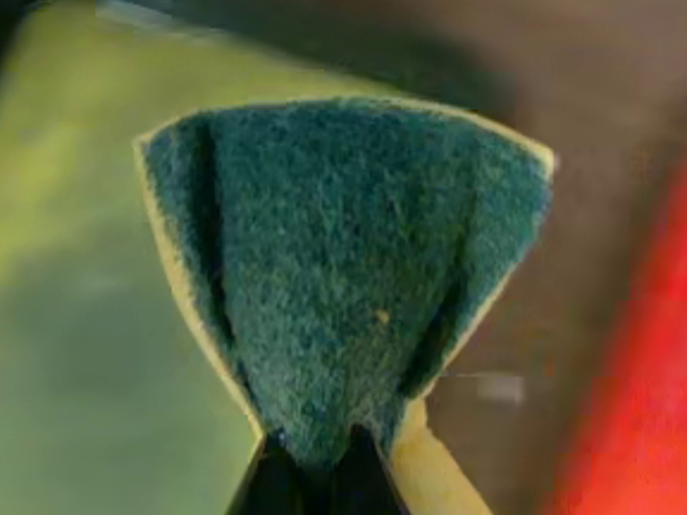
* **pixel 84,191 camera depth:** 26.9cm
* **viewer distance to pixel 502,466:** 24.9cm
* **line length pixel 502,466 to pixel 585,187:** 9.4cm
